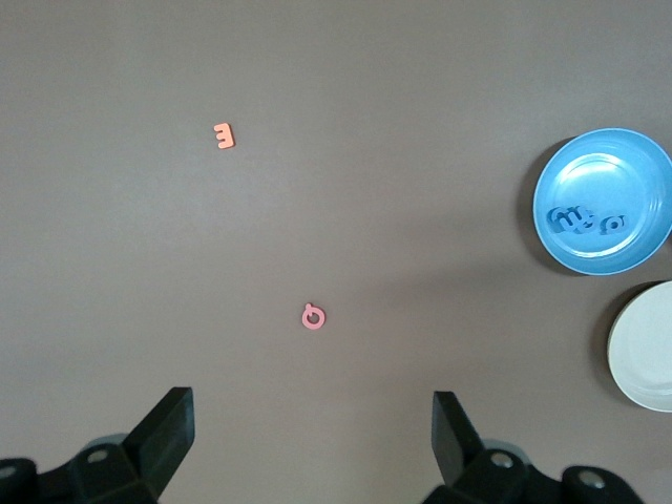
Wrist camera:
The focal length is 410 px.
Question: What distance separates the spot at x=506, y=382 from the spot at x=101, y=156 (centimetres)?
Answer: Approximately 67.2 cm.

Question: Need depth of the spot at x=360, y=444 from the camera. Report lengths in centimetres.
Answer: Approximately 62.6 cm.

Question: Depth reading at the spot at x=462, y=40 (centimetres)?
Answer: Approximately 54.0 cm.

